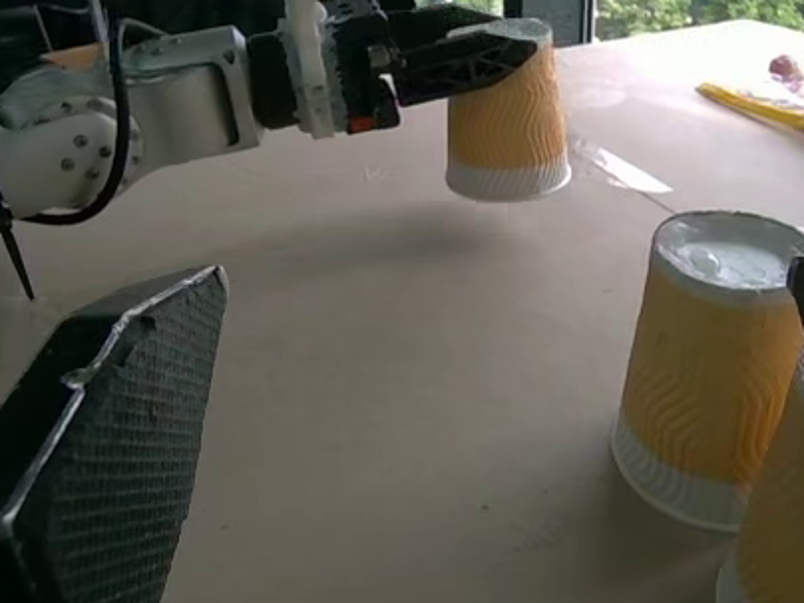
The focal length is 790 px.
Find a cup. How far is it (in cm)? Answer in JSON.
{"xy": [719, 339], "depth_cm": 23.7}
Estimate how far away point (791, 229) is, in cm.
25.5
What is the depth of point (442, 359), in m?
0.347
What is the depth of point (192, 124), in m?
0.373
